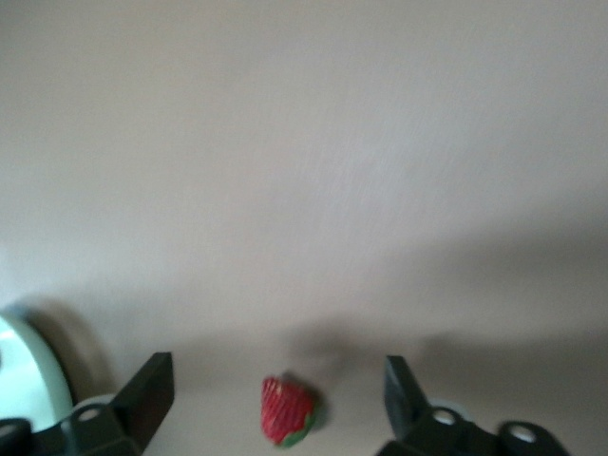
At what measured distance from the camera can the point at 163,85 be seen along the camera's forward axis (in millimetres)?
250

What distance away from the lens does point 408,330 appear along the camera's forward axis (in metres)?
0.190

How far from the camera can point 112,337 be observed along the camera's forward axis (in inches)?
11.33

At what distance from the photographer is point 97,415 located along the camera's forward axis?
106 mm

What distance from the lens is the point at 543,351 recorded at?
0.165 meters

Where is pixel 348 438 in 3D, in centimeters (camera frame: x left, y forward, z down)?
(-2.4, 20.7, 11.9)

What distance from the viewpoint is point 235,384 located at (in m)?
0.240

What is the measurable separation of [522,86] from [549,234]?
0.067m

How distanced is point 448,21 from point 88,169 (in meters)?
0.269

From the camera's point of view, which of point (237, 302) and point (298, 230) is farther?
point (237, 302)

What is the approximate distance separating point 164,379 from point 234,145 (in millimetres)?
141

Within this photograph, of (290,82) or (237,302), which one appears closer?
(290,82)

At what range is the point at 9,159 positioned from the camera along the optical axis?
12.98 inches

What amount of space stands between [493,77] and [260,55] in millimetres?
128

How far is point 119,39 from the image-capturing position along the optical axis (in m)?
0.264

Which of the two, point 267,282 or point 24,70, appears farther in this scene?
point 24,70

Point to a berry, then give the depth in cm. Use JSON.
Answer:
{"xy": [286, 410], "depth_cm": 19.8}

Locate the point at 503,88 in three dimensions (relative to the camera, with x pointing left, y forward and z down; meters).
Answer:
(-0.090, 0.165, -0.064)
